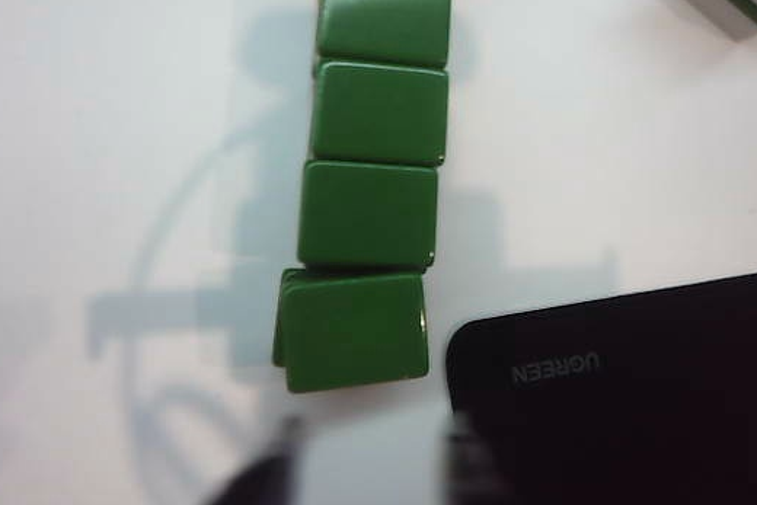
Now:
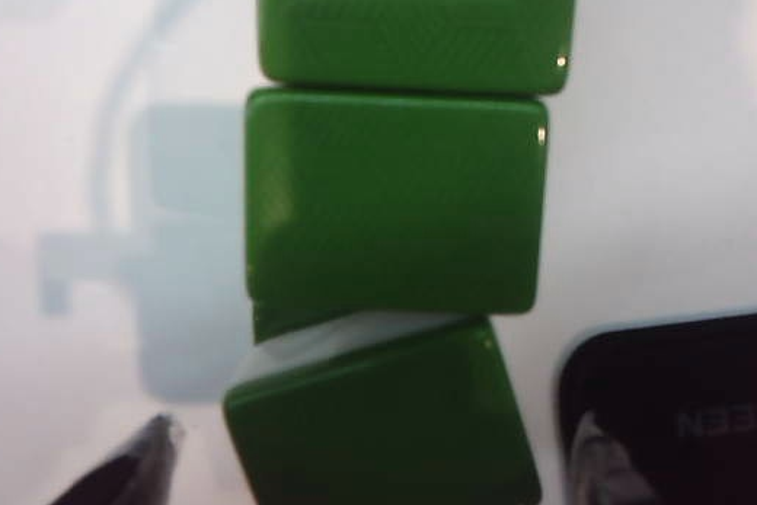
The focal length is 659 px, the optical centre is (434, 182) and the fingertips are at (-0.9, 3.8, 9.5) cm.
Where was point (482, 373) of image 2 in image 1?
[412, 294]
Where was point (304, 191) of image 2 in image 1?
[330, 205]
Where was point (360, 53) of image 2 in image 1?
[358, 144]
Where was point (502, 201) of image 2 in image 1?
[419, 211]
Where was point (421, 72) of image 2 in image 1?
[384, 153]
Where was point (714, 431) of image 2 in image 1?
[533, 378]
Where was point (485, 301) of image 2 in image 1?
[412, 257]
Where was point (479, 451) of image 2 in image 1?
[410, 335]
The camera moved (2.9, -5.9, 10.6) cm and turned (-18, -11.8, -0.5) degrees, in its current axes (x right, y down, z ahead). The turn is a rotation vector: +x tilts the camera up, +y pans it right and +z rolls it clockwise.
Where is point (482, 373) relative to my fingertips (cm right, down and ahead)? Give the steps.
Match in image 1: (412, 294)
Lens distortion: small
Corrected for the turn = (412, 294) rotated by (18, 11.8, 0.5) degrees = (550, 85)
Shift in y = 85 - 373 = -288 px
Pixels from centre = 85 - 182 = -97 px
Depth = (focal length * move down - pixels from centre * move ahead) / shift = (659 * (-5.9) - (-97) * 10.6) / (-288) = (-3888.1 - (-1028.2)) / (-288) = -2859.9 / (-288) = 9.9 cm
Right of the camera = (x - centre x) * depth / focal length = (482 - 434) * 9.9 / 659 = 0.7 cm
Down from the camera = (y - centre y) * depth / focal length = (373 - 182) * 9.9 / 659 = 2.9 cm
From the fingertips = (right, down, depth) - fingertips = (0.7, 2.9, 9.9) - (-0.9, 3.8, 9.5) = (1.6, -0.9, 0.4) cm
Between the fingers? maybe
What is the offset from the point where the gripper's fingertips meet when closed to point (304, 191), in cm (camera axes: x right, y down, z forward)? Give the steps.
Match in image 1: (330, 205)
Lens distortion: small
Corrected for the turn = (330, 205) rotated by (18, 11.8, 0.5) degrees = (467, -7)
Shift in y = -7 - 191 = -198 px
Pixels from centre = -7 - 182 = -189 px
Depth = (focal length * move down - pixels from centre * move ahead) / shift = (659 * (-5.9) - (-189) * 10.6) / (-198) = (-3888.1 - (-2003.4)) / (-198) = -1884.7 / (-198) = 9.5 cm
Right of the camera = (x - centre x) * depth / focal length = (304 - 434) * 9.5 / 659 = -1.9 cm
Down from the camera = (y - centre y) * depth / focal length = (191 - 182) * 9.5 / 659 = 0.1 cm
From the fingertips = (right, down, depth) - fingertips = (-1.9, 0.1, 9.5) - (-0.9, 3.8, 9.5) = (-1.0, -3.7, 0.0) cm
Between the fingers? no
